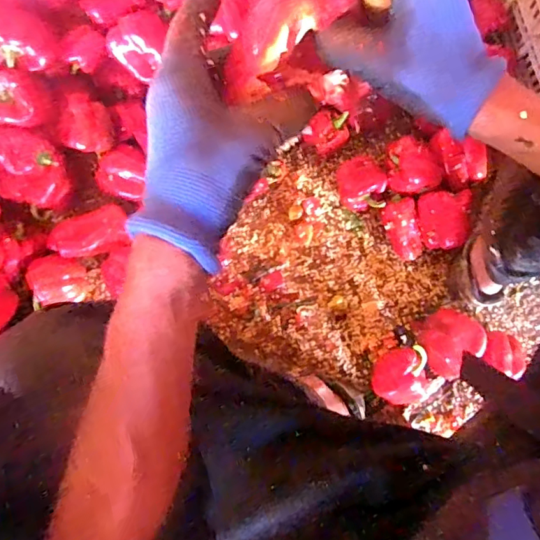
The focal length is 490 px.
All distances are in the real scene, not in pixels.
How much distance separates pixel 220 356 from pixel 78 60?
555 millimetres

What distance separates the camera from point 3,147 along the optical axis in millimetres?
725

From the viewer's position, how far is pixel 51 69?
0.725 m

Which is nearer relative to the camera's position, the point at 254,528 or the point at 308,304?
the point at 254,528

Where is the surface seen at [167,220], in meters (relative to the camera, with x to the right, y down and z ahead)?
(-0.053, -0.028, 0.269)

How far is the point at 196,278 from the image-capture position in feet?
0.967

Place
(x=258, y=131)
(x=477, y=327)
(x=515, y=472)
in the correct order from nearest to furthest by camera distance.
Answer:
(x=258, y=131)
(x=515, y=472)
(x=477, y=327)

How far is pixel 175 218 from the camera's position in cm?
26.9

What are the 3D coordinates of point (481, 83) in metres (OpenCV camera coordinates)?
(0.127, -0.111, 0.266)

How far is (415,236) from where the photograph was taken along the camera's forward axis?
0.750 metres

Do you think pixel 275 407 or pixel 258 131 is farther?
pixel 275 407

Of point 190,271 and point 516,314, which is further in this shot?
point 516,314

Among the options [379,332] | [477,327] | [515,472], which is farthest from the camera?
[379,332]

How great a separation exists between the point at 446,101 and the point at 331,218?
0.521 meters

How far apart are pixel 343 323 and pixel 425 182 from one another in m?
0.258

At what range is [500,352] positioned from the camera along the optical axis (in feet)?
2.311

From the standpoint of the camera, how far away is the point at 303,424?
0.424 meters

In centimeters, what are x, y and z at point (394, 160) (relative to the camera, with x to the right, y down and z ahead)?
(19.6, -17.1, 72.5)

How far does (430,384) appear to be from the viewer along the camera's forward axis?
0.746 meters

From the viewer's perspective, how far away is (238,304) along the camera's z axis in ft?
2.641

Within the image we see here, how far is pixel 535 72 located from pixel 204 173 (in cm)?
68.7

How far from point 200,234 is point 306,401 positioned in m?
0.216

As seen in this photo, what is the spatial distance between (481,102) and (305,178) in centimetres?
53.9
